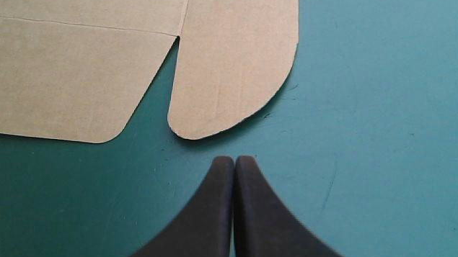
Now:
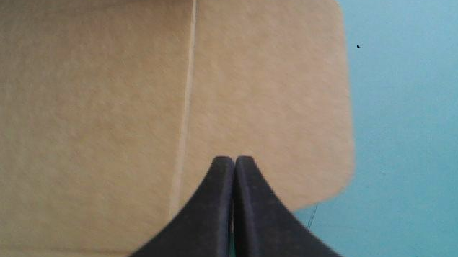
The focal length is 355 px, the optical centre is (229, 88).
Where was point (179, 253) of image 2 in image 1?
on the gripper
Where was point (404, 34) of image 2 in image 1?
out of view
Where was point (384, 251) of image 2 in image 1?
[417, 224]
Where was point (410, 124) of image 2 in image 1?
[443, 78]
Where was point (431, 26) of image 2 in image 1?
out of view
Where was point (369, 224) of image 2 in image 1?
[398, 194]
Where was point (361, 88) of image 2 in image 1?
[385, 37]
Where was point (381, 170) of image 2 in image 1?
[411, 131]
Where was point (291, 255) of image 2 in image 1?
on the gripper
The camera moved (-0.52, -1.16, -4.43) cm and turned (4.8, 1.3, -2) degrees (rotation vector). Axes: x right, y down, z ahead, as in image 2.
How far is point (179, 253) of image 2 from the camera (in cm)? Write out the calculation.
Same point in image 1: it moves with the camera, so can't triangulate
Estimated depth ~ 6.6 cm
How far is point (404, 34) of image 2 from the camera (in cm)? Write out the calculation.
Same point in image 1: out of view, so can't triangulate
Estimated depth ~ 37.6 cm
